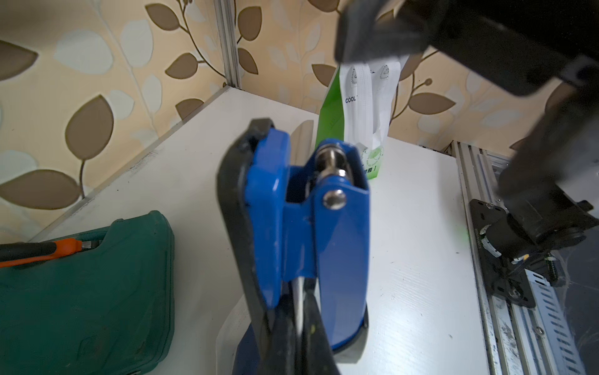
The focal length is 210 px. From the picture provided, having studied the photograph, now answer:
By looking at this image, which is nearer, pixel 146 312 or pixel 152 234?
pixel 146 312

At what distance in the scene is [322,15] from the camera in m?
0.531

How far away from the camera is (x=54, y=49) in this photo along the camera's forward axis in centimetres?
31.6

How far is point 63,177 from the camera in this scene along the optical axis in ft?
1.213

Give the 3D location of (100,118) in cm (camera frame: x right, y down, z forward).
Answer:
(-37.9, -12.1, 39.7)

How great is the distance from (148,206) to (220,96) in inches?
15.03

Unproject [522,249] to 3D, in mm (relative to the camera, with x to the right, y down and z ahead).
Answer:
(373, 98, 347)

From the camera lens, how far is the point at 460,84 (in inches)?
20.45

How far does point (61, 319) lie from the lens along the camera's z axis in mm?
233

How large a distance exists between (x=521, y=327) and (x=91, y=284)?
608 mm

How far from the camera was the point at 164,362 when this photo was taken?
0.856 ft

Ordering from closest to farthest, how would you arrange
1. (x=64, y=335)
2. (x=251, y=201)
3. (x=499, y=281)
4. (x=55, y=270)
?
(x=251, y=201)
(x=64, y=335)
(x=55, y=270)
(x=499, y=281)

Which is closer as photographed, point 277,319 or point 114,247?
point 277,319

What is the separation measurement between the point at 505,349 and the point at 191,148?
66.2 cm

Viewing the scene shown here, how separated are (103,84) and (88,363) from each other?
1.357ft

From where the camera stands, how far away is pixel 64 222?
0.364 meters

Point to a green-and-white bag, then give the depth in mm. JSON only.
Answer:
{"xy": [357, 107], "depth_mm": 334}

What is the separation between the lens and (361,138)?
0.356 meters
